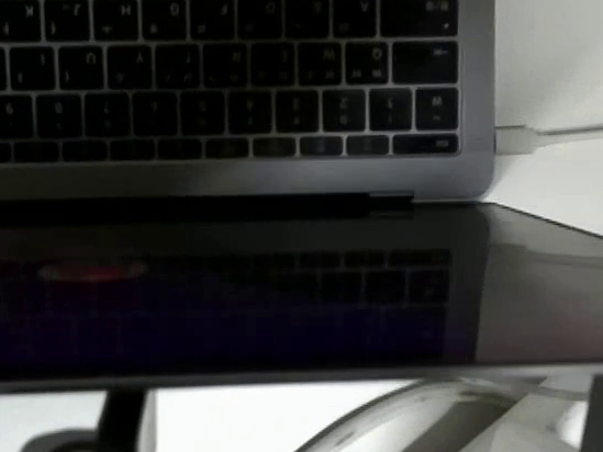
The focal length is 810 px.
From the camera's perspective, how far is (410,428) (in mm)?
341

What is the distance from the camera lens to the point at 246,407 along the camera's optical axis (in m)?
0.33

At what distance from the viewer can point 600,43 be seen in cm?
35.4

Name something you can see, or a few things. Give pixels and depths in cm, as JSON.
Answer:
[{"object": "thin connector", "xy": [515, 140], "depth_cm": 34.9}]

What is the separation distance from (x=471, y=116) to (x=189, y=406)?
6.50 inches

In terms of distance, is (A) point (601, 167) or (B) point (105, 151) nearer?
(B) point (105, 151)

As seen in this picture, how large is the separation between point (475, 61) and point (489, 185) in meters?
0.05

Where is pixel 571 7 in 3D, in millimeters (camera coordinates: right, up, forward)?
(109, 89, 352)

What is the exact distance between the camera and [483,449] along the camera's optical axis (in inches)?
13.27

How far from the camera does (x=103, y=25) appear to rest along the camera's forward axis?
31.4 centimetres

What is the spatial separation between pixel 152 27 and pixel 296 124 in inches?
2.66

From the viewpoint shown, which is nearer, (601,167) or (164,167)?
(164,167)

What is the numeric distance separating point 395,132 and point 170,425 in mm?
151

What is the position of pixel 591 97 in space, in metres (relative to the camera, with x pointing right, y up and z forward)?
(0.119, 0.053, 0.354)

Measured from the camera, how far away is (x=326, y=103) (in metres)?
0.33

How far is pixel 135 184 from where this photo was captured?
1.034 feet

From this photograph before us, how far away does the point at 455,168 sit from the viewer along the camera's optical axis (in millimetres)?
338
